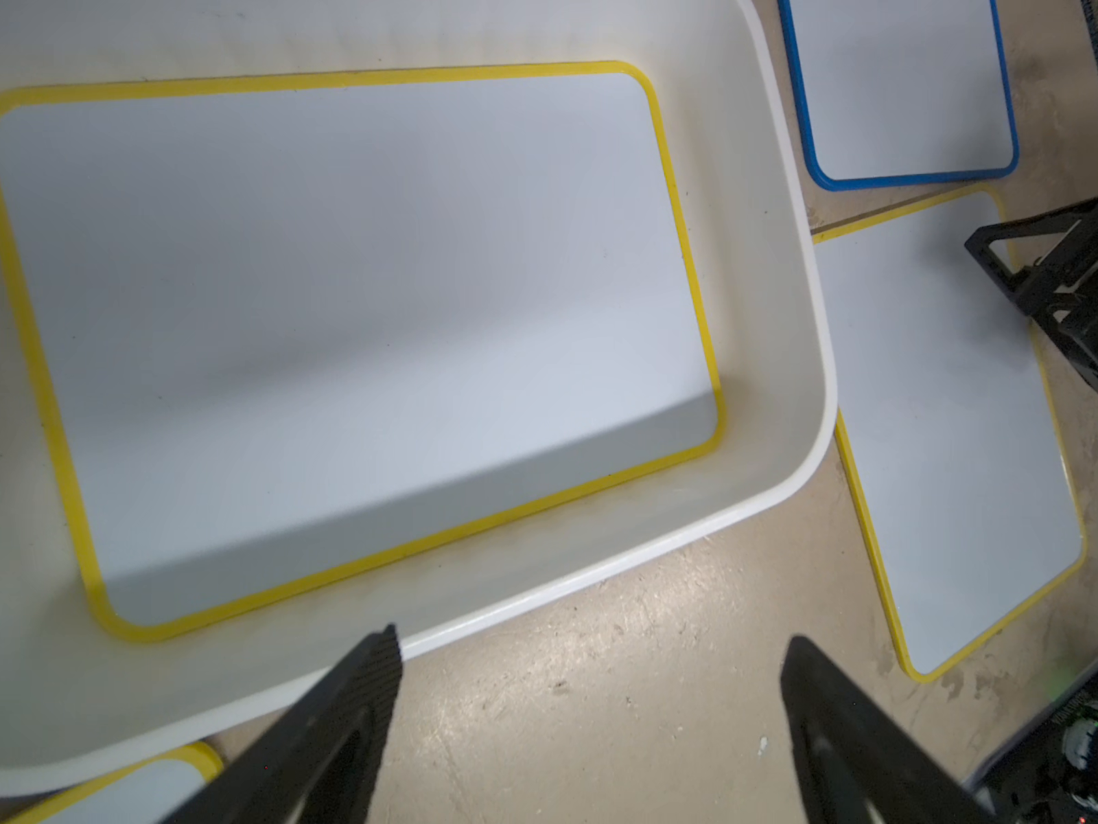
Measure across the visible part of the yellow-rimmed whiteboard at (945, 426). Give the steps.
Real span ≈ 30.0 cm
Edge pixels: (888, 212), (999, 628)
Span in pixels = √((999 − 888)² + (628 − 212)²) = 431 px
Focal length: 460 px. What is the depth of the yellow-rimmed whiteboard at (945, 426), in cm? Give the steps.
Distance from the camera = focal length × real span ÷ span in pixels = 460 × 30.0 ÷ 431 = 32.0 cm
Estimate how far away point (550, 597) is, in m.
0.182
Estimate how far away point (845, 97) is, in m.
0.313
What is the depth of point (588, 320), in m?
0.255
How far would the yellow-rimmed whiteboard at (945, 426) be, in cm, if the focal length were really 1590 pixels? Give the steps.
Distance from the camera = focal length × real span ÷ span in pixels = 1590 × 30.0 ÷ 431 = 110.7 cm
